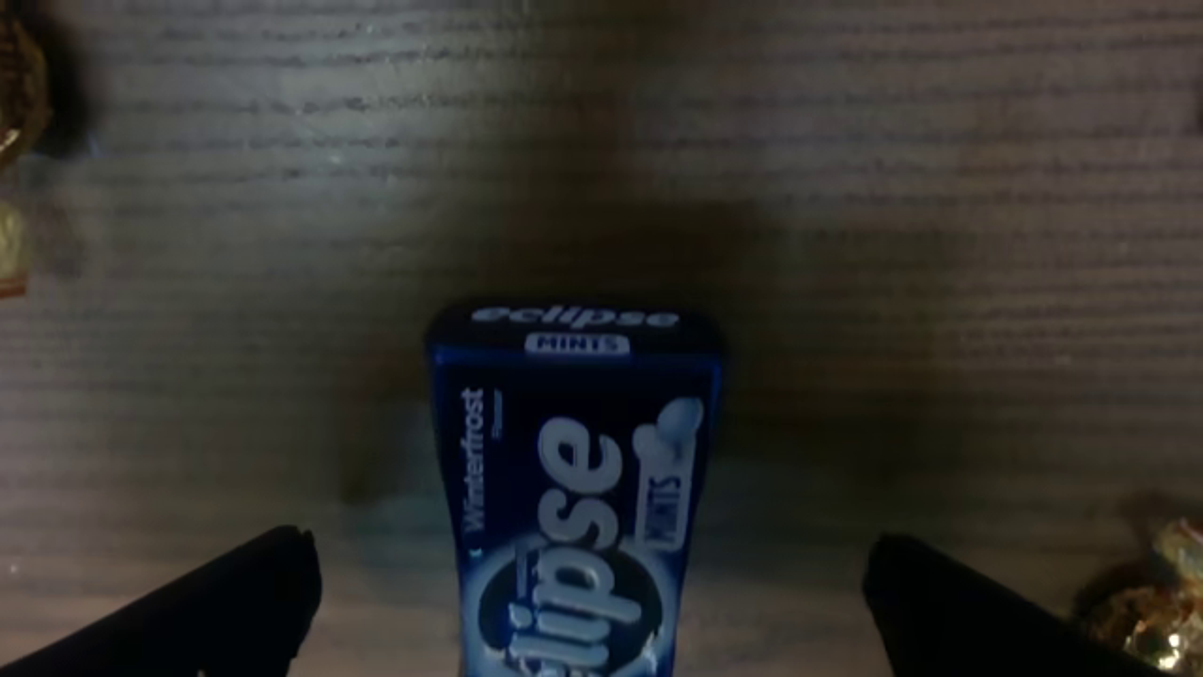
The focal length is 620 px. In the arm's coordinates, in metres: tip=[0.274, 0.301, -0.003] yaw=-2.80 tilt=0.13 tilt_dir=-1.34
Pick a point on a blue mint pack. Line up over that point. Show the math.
Blue mint pack: at (572, 499)
Where the gripper would land: (599, 533)
Gap right in the picture: about -0.004 m
Gap up in the picture: about 0.016 m
Picture right, in the arm's axes = (cos(yaw), sin(yaw)) = (cos(-2.80), sin(-2.80)) = (-0.942, -0.335)
Picture up, in the arm's axes = (-sin(yaw), cos(yaw)) = (0.335, -0.942)
Move = gap right * picture right + gap up * picture up = -0.004 * (-0.942, -0.335) + 0.016 * (0.335, -0.942) = (0.009, -0.014) m
New position = tip + move = (0.274, 0.301) + (0.009, -0.014) = (0.283, 0.287) m
Length of the move = sqrt(0.009^2 + (-0.014)^2) = 0.017 m
Lined up already (within 0.02 m)? 0.017 < 0.02, so yes
